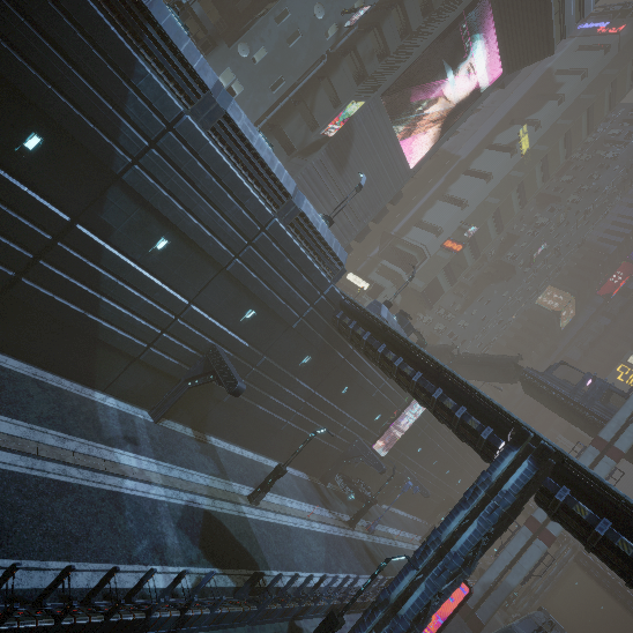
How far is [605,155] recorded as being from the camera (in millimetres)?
70790

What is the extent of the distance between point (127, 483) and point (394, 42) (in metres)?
38.4

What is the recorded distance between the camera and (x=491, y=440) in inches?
610

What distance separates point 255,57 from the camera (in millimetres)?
25549

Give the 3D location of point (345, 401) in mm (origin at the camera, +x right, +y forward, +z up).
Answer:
(2350, 29662, -6645)

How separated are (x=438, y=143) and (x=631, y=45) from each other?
176ft

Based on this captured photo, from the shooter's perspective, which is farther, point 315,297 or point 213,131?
point 315,297

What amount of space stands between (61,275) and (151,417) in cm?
872

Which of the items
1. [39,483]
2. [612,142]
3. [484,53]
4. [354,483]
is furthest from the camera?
[612,142]

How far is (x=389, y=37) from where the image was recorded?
3153 centimetres

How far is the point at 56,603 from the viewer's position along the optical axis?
31.2 feet

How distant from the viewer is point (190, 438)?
21147 millimetres

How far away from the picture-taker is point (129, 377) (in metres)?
18.6

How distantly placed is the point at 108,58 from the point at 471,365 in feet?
138

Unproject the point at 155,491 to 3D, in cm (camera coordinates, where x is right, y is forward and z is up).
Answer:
(-651, 1549, -704)

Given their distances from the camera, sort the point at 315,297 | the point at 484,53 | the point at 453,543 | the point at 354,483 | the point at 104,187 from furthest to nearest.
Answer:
the point at 484,53
the point at 354,483
the point at 315,297
the point at 453,543
the point at 104,187

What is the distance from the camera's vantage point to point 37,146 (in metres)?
12.4

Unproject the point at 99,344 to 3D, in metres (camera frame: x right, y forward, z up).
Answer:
(-9.80, 17.00, -1.24)

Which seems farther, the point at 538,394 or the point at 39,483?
the point at 538,394

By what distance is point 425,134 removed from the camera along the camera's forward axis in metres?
38.7

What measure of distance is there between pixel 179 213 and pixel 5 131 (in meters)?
5.99

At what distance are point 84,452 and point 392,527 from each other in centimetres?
3282

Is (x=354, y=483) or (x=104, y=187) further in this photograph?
(x=354, y=483)
